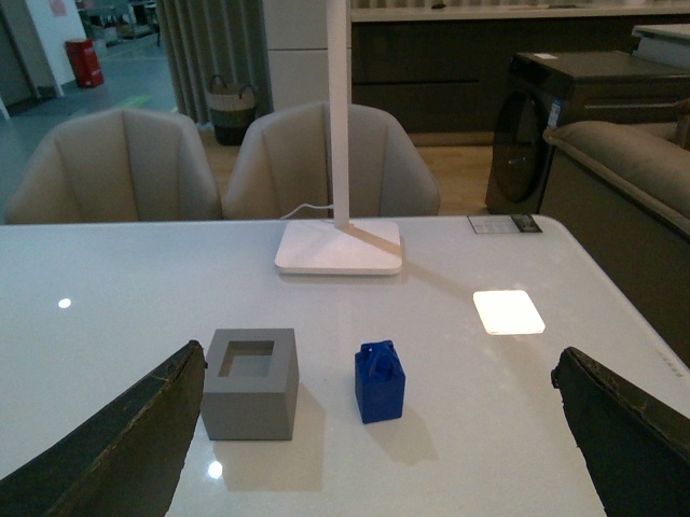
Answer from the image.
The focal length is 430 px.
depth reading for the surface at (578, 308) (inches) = 25
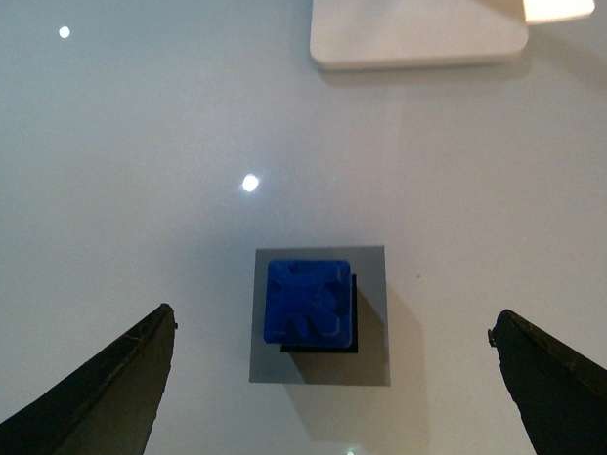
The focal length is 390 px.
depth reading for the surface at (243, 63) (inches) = 17
